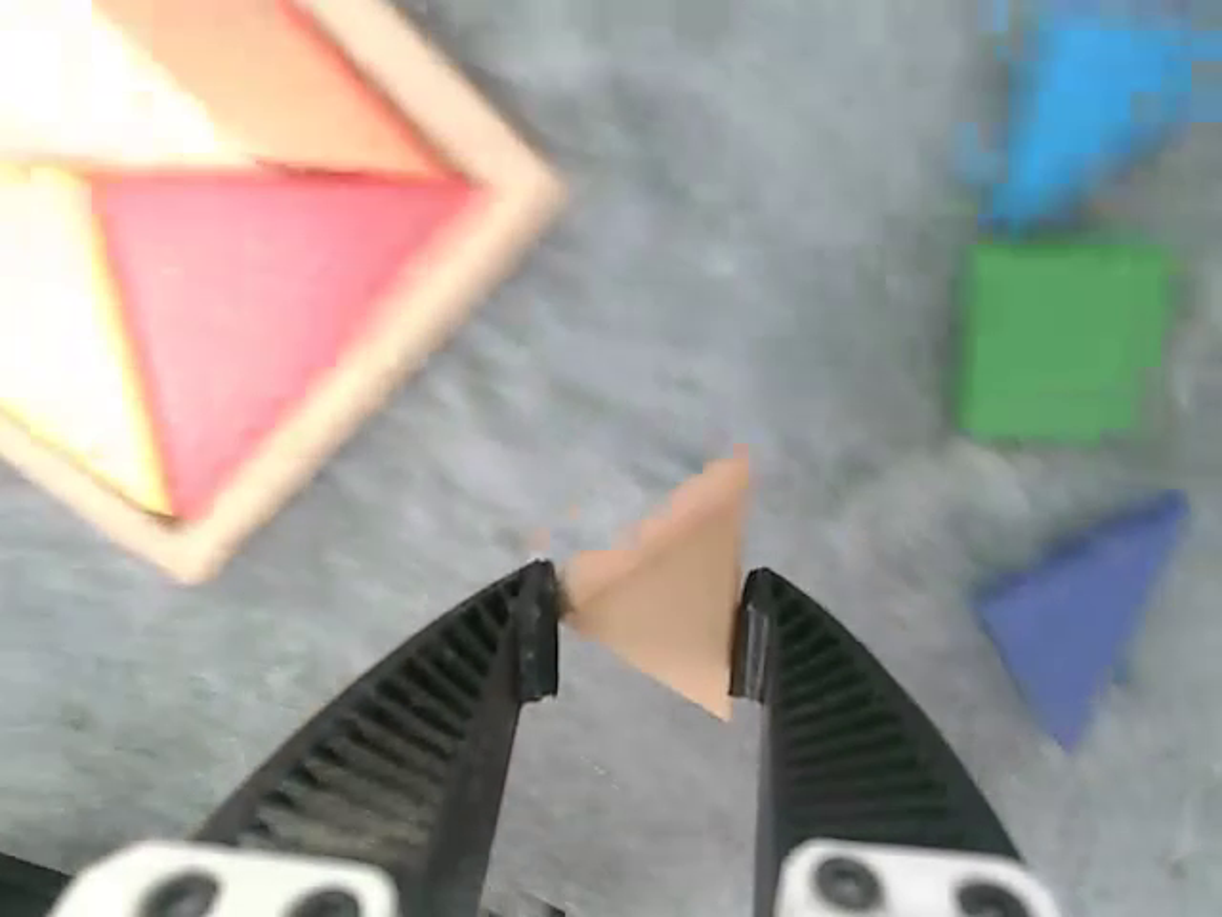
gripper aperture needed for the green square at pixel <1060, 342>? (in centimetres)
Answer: 3.7 centimetres
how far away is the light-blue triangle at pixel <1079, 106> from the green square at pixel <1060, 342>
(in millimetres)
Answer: 42 millimetres
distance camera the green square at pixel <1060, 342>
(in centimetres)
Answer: 16.4 centimetres
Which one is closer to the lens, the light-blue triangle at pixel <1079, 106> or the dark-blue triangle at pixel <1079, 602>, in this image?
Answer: the light-blue triangle
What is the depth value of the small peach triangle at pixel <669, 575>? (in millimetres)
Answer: 131 millimetres
